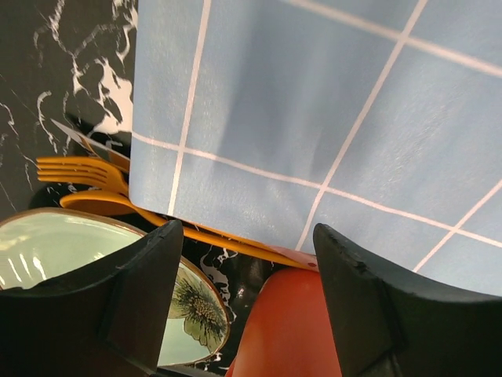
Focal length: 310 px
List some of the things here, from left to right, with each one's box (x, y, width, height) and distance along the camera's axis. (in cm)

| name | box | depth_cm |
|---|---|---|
| green floral bowl | [0, 208, 230, 158] | 22.9 |
| knife | [51, 119, 79, 55] | 18.2 |
| orange spoon | [60, 190, 254, 79] | 18.5 |
| blue checkered cloth | [130, 0, 372, 295] | 14.9 |

